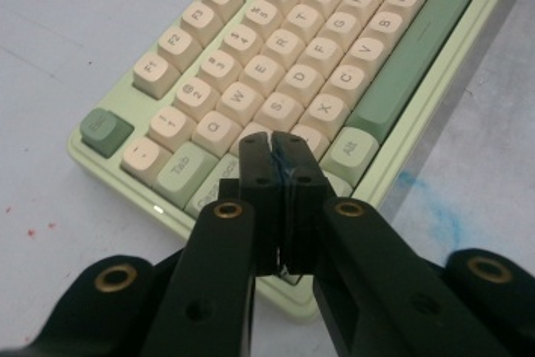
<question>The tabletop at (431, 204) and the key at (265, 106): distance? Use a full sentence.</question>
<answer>The direct distance between the tabletop and the key works out to 88 mm.</answer>
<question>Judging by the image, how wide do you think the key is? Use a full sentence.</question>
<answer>To fit around the key, the fingers should spread 16 mm.</answer>
